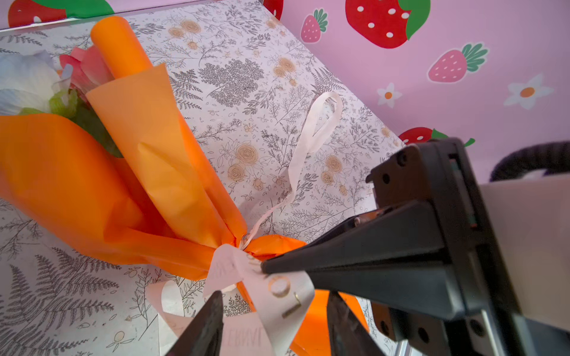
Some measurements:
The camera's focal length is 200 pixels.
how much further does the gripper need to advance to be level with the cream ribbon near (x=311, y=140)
Roughly 34.9 centimeters.
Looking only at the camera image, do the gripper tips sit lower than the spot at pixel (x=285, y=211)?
Yes.
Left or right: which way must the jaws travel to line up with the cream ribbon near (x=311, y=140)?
Right.
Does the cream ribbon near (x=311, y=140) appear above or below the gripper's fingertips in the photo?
Above.
